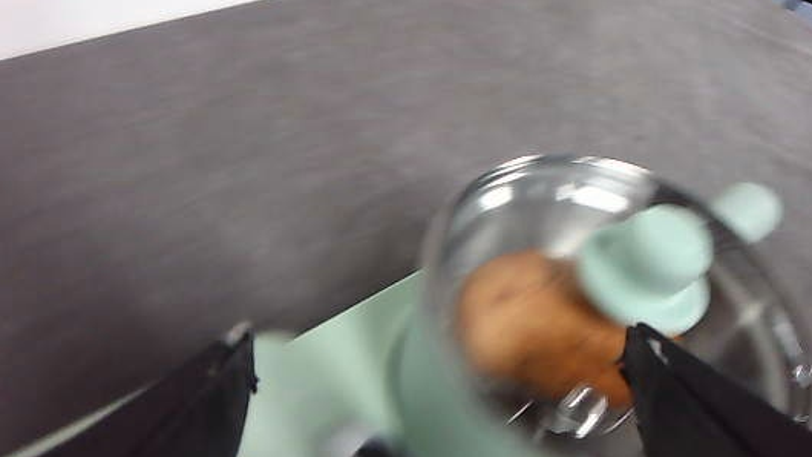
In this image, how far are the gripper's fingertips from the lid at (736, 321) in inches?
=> Looks like 9.2 inches.
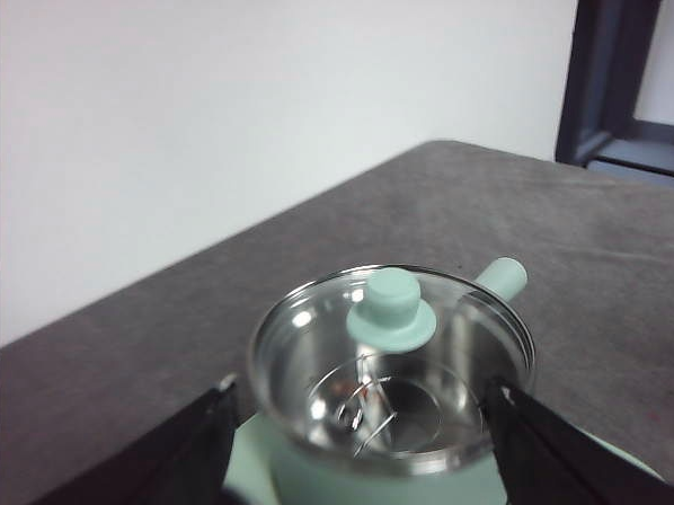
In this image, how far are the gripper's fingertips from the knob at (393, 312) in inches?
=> Looks like 5.5 inches.
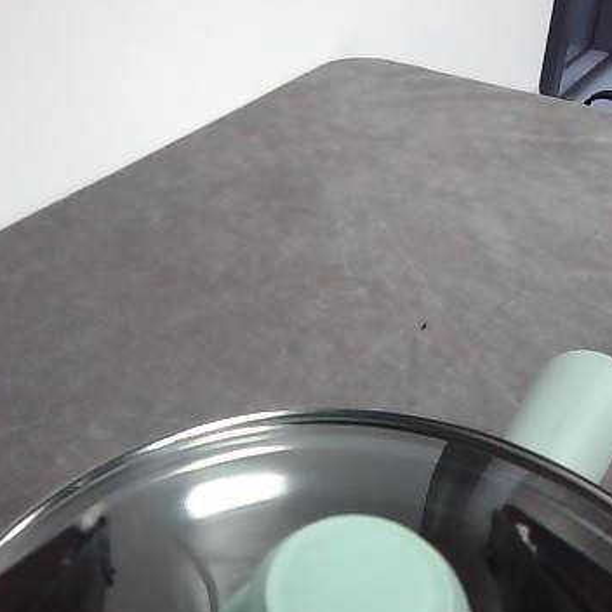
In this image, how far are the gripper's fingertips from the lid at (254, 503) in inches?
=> Looks like 2.7 inches.
